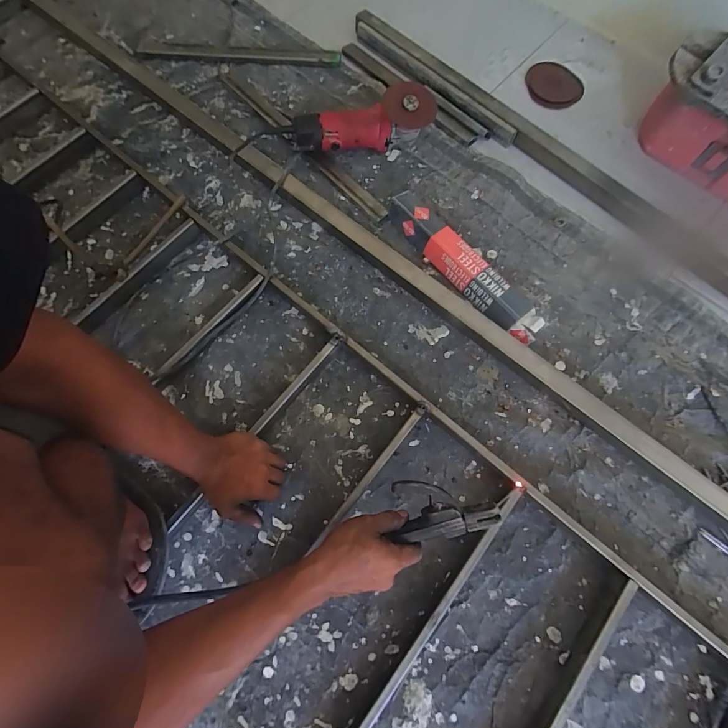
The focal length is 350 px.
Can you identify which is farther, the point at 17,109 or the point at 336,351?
the point at 17,109

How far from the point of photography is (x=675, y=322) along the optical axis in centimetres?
60.5

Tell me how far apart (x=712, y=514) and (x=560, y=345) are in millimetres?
318

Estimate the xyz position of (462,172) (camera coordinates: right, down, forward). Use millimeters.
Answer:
(195, -381, 702)

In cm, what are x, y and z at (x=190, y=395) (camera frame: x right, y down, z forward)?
(-28.1, 5.1, 57.0)

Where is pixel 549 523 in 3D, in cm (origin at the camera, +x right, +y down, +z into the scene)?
(27.3, 23.4, 51.9)

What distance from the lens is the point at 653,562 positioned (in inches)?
19.78

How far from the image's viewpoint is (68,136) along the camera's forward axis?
746 millimetres

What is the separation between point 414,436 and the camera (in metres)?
0.558

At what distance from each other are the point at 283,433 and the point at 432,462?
23.9cm

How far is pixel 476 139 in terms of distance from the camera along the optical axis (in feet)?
2.353

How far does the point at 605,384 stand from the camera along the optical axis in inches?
22.75

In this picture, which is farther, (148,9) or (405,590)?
(148,9)

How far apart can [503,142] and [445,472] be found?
26.01 inches

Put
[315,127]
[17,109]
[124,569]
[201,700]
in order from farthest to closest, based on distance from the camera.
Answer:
[17,109], [315,127], [124,569], [201,700]

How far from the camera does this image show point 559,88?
0.760 m

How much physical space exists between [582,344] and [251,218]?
2.075 ft

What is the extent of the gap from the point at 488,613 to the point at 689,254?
0.701 m

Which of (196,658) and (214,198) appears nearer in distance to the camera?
(196,658)

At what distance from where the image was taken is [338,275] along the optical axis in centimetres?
64.0

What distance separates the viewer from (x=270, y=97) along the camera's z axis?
0.773 meters

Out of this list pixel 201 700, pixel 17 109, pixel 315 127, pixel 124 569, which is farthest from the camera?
pixel 17 109

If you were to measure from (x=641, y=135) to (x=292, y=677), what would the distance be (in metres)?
1.126
